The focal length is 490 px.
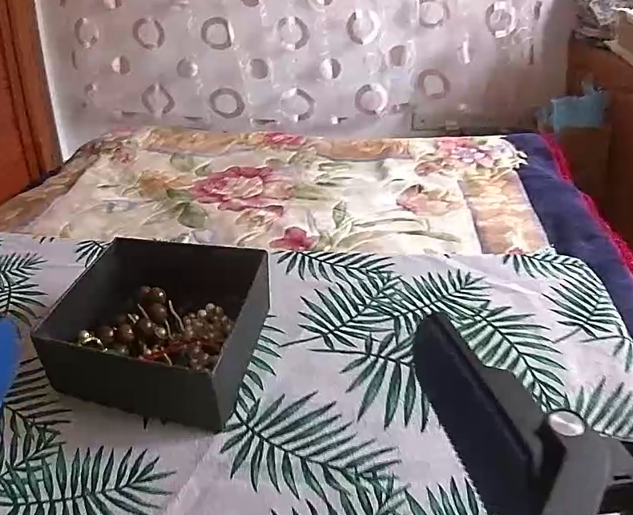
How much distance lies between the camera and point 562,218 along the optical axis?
105.1cm

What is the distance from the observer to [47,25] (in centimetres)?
192.6

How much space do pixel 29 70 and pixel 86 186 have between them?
460 mm

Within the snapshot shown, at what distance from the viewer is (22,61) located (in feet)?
3.83

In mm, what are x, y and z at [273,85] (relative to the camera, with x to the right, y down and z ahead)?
(-177, -758, 2091)

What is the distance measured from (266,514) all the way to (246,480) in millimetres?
26

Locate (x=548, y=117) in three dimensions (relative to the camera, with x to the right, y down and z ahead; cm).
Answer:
(90.6, -48.4, 168.5)

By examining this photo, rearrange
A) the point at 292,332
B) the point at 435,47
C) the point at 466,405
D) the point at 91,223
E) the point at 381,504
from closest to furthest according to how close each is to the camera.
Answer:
the point at 466,405, the point at 381,504, the point at 292,332, the point at 91,223, the point at 435,47

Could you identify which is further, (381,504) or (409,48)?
(409,48)

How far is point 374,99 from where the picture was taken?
6.903 ft

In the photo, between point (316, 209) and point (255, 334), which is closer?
point (255, 334)

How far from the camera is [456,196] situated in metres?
1.17

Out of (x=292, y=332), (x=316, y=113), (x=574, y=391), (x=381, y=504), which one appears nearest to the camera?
(x=381, y=504)

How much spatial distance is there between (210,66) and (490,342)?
2.01m

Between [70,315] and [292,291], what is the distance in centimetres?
18.1

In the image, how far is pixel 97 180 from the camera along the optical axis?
46.90 inches

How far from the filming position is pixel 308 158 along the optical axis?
4.585 ft

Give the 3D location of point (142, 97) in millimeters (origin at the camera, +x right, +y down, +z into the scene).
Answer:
(-813, -750, 2135)

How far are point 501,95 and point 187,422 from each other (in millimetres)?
2101

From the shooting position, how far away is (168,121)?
2.20 meters

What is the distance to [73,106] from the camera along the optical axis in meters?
2.15

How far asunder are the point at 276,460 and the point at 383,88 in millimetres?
2019

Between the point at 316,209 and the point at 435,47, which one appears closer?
the point at 316,209
